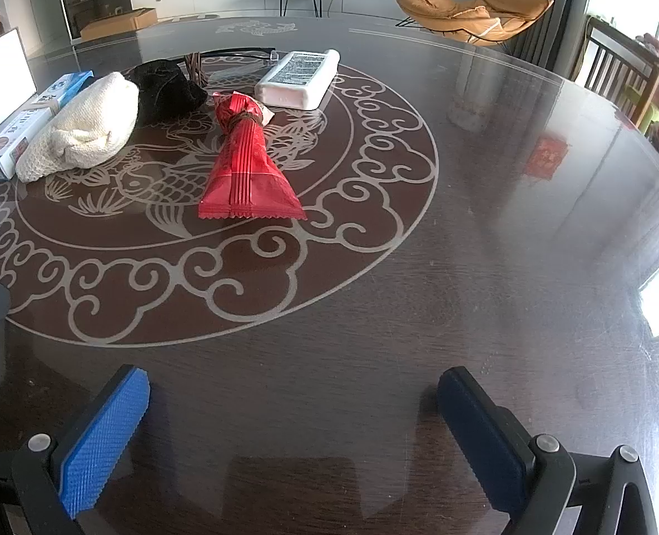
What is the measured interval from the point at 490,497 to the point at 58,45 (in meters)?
4.448

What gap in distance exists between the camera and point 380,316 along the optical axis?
133mm

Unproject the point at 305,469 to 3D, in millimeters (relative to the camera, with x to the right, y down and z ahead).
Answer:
(-6, 65, 96)

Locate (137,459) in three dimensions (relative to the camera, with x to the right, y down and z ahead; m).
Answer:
(-0.064, 0.066, 0.090)

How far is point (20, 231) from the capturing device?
0.468ft

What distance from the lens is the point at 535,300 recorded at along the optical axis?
0.144 m

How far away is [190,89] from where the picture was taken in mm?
195

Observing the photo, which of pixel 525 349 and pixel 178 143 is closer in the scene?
pixel 525 349

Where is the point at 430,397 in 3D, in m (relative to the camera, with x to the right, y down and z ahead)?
(0.038, 0.047, 0.114)

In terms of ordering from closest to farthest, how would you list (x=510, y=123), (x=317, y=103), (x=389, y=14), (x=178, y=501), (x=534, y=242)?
(x=178, y=501) < (x=534, y=242) < (x=317, y=103) < (x=510, y=123) < (x=389, y=14)

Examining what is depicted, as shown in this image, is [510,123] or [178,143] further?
[510,123]

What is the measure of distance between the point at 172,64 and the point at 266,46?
0.553 feet

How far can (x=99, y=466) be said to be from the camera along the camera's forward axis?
0.204 feet

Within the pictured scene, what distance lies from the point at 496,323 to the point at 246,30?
0.451 meters

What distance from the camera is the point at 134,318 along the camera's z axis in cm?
12.1

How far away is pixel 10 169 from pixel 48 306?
15.5 centimetres

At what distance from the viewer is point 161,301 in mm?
128

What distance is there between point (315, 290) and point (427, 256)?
55mm

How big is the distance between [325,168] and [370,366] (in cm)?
11.2

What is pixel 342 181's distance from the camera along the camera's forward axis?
179 millimetres

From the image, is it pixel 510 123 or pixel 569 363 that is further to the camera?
pixel 510 123

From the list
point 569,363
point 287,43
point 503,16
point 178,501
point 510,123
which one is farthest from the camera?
point 503,16

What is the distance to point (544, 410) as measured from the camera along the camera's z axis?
0.112 metres
